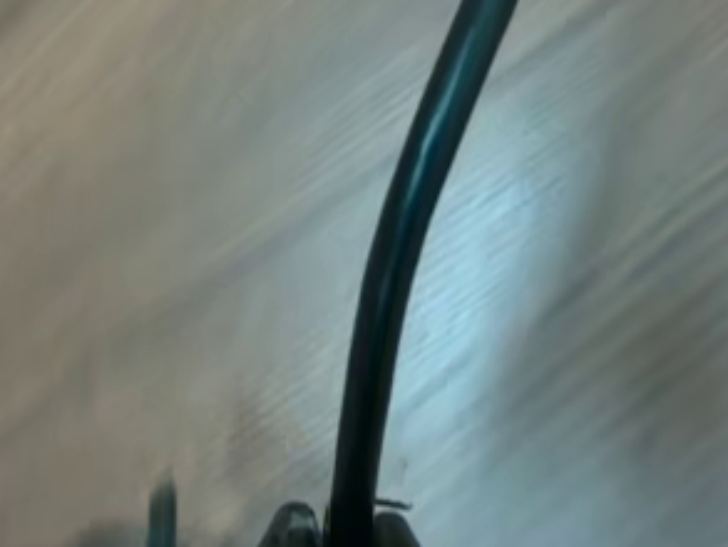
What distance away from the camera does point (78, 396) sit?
1.242 ft

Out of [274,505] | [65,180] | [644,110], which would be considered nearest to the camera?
[644,110]

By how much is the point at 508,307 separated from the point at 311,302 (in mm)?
84

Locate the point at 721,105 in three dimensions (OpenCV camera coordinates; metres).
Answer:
(0.139, -0.065, 0.312)

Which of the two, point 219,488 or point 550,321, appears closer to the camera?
point 550,321

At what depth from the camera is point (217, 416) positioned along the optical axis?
0.362m

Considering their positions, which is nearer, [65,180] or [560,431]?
[560,431]

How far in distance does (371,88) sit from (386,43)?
0.78 inches

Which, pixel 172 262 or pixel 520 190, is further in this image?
pixel 172 262

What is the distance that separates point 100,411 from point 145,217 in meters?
0.093

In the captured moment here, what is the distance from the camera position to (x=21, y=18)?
0.384 m

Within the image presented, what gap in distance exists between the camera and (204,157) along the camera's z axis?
36.2cm

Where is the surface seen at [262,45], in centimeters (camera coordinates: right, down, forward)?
(-4.5, -10.1, 35.5)

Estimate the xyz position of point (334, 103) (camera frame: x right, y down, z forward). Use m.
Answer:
(-0.013, -0.074, 0.348)

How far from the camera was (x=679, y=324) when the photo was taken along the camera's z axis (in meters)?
0.316

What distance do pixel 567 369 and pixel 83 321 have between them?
0.220m

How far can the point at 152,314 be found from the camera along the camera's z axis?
1.210 ft

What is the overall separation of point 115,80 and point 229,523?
0.209m

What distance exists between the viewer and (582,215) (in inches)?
12.76

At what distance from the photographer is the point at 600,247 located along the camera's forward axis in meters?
0.323

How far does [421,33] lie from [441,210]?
7.5 centimetres

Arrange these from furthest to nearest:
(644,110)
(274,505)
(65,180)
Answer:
(65,180), (274,505), (644,110)

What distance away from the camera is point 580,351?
32.5 cm
